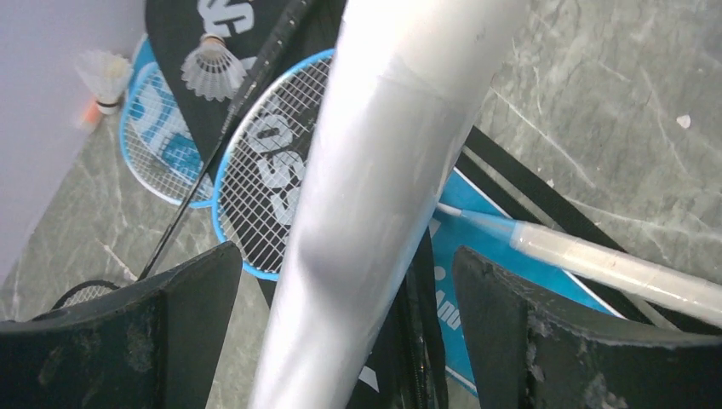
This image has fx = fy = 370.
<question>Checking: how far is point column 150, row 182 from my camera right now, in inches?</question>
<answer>17.2 in.</answer>
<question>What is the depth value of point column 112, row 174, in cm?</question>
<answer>49.6 cm.</answer>
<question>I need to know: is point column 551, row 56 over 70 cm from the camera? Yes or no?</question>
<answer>No.</answer>
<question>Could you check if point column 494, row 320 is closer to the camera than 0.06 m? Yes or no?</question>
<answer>No.</answer>
